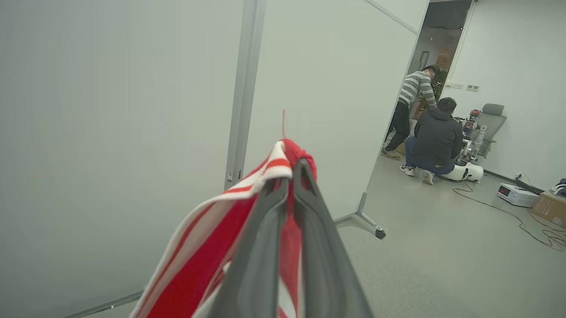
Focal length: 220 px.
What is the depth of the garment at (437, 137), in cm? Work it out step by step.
Physical size ≈ 63.1 cm
Opposite edges: (435, 164), (441, 109)
Apparent size = sqrt((441 - 435)^2 + (164 - 109)^2) = 55 px
Depth = focal length * physical size / apparent size = 220 * 63.1 / 55 = 252.4 cm
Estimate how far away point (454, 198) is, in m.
2.321
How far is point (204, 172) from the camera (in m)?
0.731
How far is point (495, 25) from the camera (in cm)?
293.3
